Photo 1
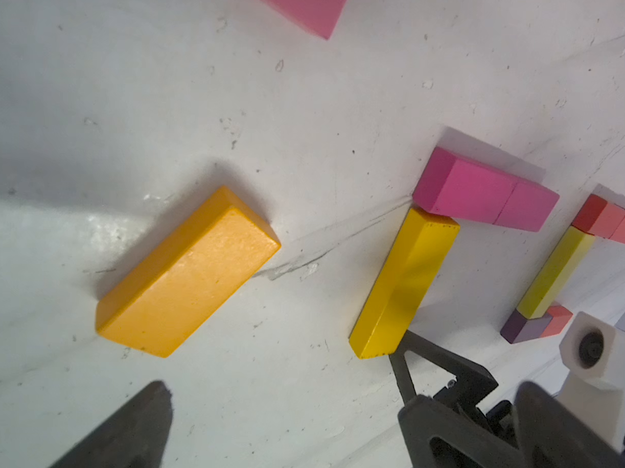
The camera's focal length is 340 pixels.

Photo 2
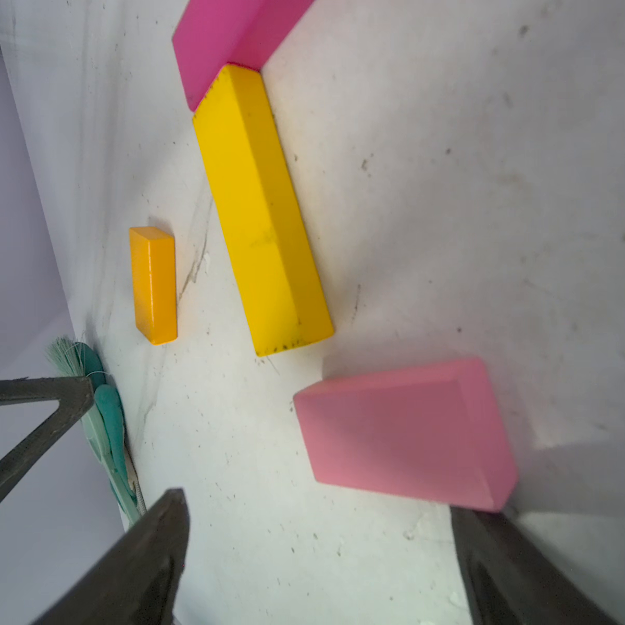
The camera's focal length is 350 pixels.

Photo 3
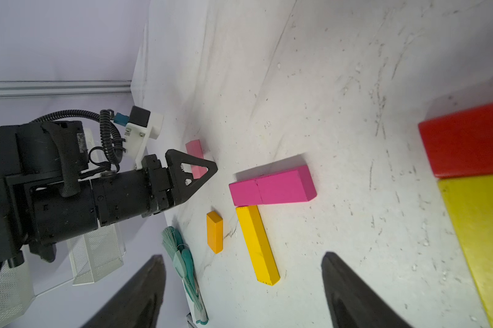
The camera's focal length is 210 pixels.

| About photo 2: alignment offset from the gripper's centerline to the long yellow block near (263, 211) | left by 1.9 cm / up by 6.2 cm |
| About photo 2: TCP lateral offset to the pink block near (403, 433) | right by 2.1 cm |
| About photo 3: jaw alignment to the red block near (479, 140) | right by 11.2 cm / up by 4.7 cm |
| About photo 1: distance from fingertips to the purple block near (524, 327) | 28.8 cm |
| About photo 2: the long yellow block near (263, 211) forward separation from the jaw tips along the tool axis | 5.4 cm |
